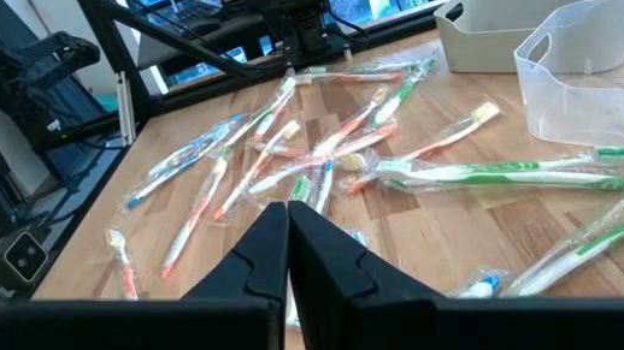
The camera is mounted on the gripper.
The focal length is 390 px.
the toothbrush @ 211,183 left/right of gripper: left
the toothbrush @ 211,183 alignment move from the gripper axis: 65 mm to the left and 155 mm down
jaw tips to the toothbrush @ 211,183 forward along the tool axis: 337 mm
